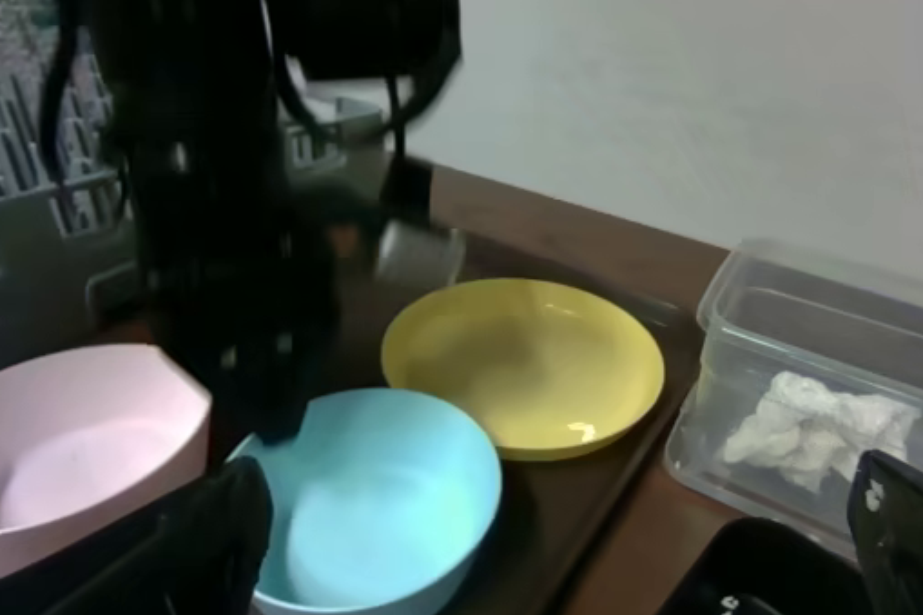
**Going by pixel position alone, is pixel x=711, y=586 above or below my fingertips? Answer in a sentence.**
In the photo, pixel x=711, y=586 is below the fingertips.

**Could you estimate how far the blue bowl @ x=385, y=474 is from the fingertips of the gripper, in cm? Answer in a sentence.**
Measured from the fingertips, the blue bowl @ x=385, y=474 is 23.2 cm away.

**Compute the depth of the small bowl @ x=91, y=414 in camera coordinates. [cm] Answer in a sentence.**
Along the camera's viewing axis, the small bowl @ x=91, y=414 is 31.7 cm out.

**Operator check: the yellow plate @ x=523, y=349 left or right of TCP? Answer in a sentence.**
With the gripper as reference, the yellow plate @ x=523, y=349 sits to the left.

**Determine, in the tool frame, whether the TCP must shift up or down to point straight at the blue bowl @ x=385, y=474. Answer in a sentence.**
In gripper coordinates, the vertical direction toward the blue bowl @ x=385, y=474 is down.

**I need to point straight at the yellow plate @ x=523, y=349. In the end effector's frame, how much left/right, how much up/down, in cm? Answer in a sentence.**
The in-plane displacement from the gripper axis to the yellow plate @ x=523, y=349 amounts to 1.9 cm left and 13.9 cm down.

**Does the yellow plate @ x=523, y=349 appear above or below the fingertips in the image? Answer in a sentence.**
In the image, the yellow plate @ x=523, y=349 is above the fingertips.

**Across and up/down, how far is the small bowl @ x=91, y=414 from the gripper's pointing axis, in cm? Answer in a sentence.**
The sideways and vertical offset from the gripper's axis to the small bowl @ x=91, y=414 is 25.0 cm left and 12.2 cm down.

